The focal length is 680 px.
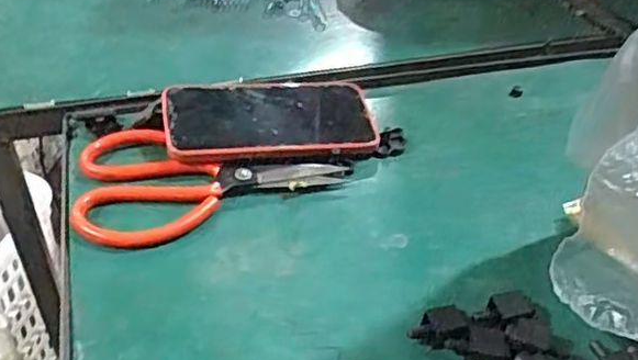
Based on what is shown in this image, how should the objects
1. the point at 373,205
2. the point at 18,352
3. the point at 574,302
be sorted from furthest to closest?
the point at 18,352
the point at 373,205
the point at 574,302

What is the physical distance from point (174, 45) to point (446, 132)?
0.281 meters

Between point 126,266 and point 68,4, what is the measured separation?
1.261 feet

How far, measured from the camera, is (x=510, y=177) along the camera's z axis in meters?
0.504

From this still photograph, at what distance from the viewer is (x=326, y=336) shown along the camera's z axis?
401 mm

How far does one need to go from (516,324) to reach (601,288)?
0.052m

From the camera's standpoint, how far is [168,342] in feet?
1.286

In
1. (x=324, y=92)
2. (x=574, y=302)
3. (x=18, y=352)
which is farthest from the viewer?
(x=18, y=352)

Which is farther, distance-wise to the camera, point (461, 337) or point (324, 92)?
point (324, 92)

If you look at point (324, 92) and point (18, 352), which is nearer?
point (324, 92)

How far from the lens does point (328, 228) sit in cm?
46.4

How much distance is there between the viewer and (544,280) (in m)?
0.414

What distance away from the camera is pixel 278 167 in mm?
492

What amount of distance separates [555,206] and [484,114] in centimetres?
10.8

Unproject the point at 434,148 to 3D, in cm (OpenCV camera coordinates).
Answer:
(8.9, -2.4, 52.2)

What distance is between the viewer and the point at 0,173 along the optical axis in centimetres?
57.1

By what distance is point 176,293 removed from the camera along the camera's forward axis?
1.378 ft

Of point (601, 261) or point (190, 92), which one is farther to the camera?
point (190, 92)

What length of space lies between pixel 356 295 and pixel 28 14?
47.2cm

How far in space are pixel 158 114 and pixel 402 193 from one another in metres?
0.197

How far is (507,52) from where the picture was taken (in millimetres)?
625

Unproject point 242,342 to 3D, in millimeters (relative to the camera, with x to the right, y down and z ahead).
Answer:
(-45, 95, 394)

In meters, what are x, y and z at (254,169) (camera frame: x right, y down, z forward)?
(-0.047, -0.008, 0.489)
